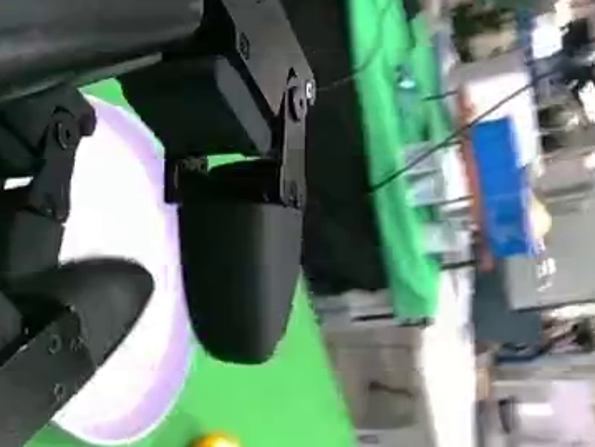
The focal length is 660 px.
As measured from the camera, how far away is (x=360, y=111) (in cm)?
90.1

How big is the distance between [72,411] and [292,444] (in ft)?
1.05

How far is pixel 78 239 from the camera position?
34.9 cm

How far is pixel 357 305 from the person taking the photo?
3.426 ft

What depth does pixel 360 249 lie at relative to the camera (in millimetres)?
997

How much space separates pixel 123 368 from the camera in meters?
0.37

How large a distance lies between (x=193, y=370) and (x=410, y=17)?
911 millimetres

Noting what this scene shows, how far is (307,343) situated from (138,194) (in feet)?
1.04

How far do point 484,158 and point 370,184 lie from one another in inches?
8.34

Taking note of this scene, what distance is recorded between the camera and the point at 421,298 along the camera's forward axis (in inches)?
39.46

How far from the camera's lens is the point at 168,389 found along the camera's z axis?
0.38 metres

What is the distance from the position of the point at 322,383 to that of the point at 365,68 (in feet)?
1.39

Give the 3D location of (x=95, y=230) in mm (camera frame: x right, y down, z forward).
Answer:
(-116, 4, 365)

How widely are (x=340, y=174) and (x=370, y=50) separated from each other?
0.18 meters

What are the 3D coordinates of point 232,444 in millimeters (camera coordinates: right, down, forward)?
(-43, 145, 427)

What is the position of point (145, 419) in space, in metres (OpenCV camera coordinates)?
(-0.084, 0.109, 0.355)

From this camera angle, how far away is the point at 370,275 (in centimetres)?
101.5

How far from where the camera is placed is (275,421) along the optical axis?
57.0 centimetres
